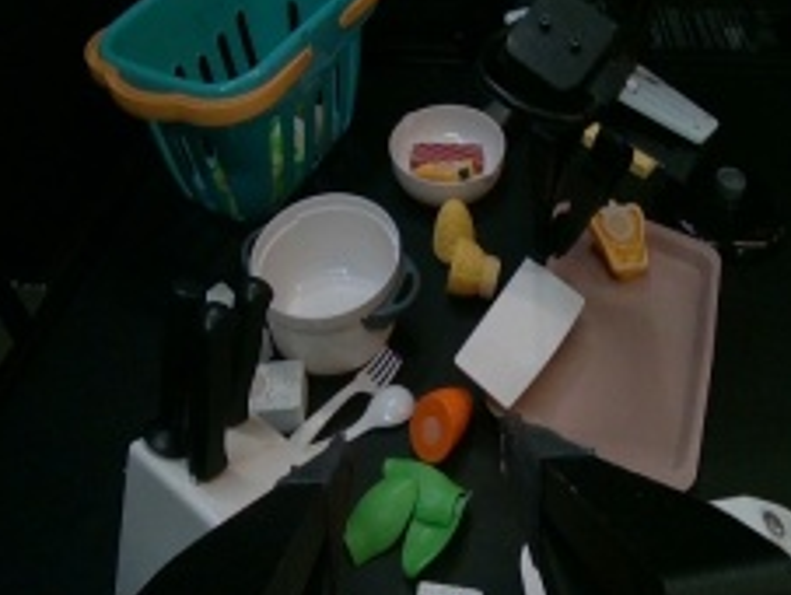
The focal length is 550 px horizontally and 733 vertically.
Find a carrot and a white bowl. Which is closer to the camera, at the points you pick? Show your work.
Carrot: pixel (435, 425), depth: about 40.0 cm
White bowl: pixel (334, 257), depth: about 50.8 cm
Compare the depths: 40.0 < 50.8
Answer: carrot
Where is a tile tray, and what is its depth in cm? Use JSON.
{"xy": [642, 369], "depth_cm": 44.7}
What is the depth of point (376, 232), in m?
0.483
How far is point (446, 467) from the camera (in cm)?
41.4
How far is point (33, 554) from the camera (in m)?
0.394
